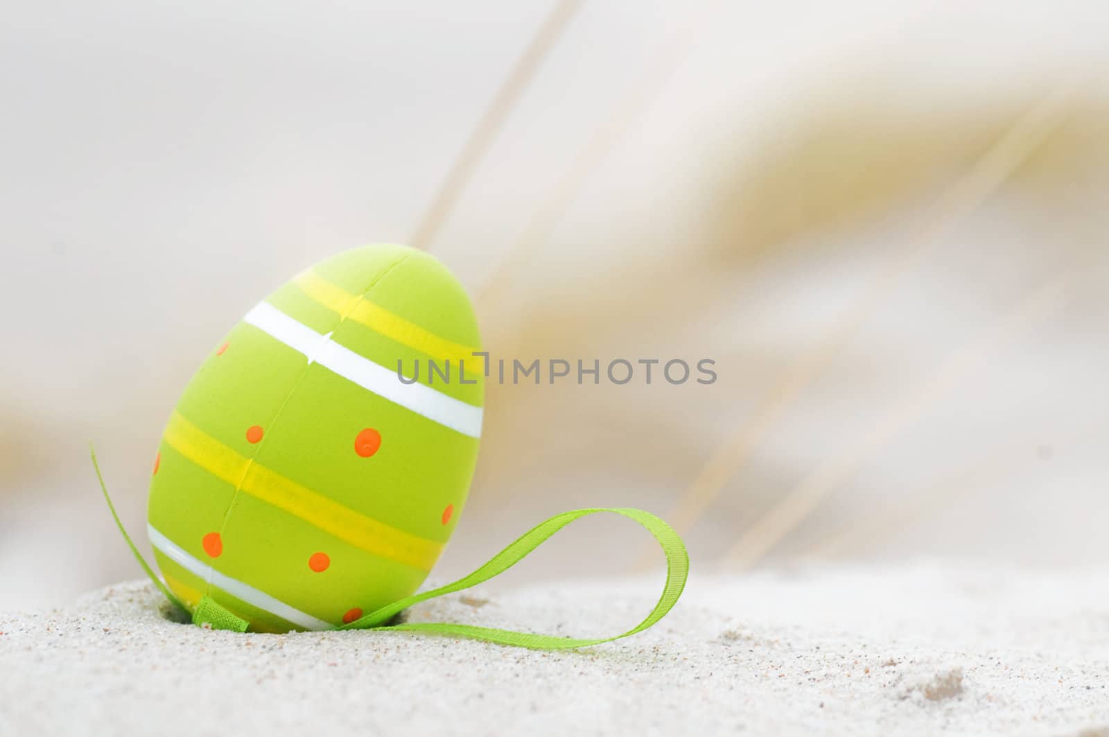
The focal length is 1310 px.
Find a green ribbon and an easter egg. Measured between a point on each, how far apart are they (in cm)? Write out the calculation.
Green ribbon: at (469, 581), depth ≈ 20.5 cm
Easter egg: at (324, 444), depth ≈ 19.2 cm
Gap in the image plane ≈ 3.0 cm
Depth gap = 20.5 − 19.2 = 1.3 cm
Total distance = √(gap in the image plane² + depth gap²) = √(3.0² + 1.3²) = 3.3 cm
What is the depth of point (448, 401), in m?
0.201
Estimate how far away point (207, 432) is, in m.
0.197
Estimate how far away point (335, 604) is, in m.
0.198
